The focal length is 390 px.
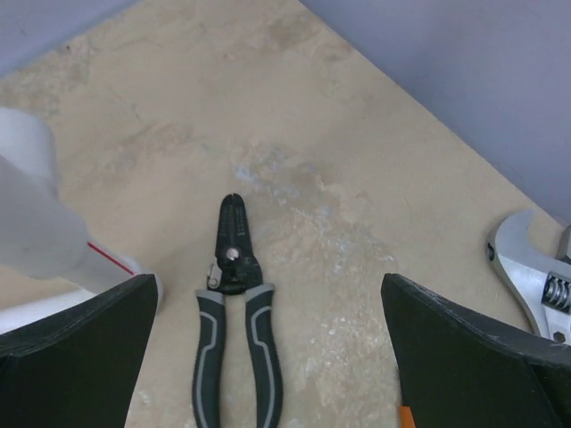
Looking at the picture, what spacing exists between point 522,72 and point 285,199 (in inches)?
7.18

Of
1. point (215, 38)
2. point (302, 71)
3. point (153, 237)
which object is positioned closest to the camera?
point (153, 237)

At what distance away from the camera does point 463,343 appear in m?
0.085

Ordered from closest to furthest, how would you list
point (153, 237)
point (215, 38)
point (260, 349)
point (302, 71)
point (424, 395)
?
point (424, 395)
point (260, 349)
point (153, 237)
point (302, 71)
point (215, 38)

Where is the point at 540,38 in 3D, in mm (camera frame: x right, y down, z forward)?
(155, -106, 240)

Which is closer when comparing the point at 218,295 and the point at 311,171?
the point at 218,295

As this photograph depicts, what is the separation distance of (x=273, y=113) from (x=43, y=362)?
29.0 cm

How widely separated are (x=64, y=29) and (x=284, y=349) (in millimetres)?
408

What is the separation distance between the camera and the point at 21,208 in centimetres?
13.1

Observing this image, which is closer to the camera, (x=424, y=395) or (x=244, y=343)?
(x=424, y=395)

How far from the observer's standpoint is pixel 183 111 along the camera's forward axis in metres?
0.346

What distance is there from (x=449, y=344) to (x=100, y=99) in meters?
0.373

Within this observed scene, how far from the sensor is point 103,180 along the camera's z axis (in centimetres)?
32.3

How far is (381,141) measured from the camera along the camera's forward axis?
315 millimetres

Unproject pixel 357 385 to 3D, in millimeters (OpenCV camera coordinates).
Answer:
(45, 108, 242)

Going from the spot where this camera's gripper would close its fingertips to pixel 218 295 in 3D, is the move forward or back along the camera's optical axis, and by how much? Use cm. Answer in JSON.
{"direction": "forward", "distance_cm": 11.5}

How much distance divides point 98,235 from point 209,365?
0.459 ft

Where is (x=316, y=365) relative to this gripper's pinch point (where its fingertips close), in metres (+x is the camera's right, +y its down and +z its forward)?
(0.027, 0.070, 0.102)

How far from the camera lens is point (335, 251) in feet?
0.918

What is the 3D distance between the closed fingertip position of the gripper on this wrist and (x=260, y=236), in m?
0.142

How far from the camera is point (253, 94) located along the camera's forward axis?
34.7 cm

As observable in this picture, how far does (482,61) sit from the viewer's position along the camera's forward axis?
0.284 meters

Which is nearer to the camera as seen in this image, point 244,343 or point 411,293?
point 411,293

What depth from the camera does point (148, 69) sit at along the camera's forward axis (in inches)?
14.68

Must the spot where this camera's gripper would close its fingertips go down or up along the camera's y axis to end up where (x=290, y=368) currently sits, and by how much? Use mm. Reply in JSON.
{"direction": "down", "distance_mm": 72}

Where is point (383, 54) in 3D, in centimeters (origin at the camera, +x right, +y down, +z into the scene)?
(9.1, -14.9, 36.6)

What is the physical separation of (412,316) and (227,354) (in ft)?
0.567
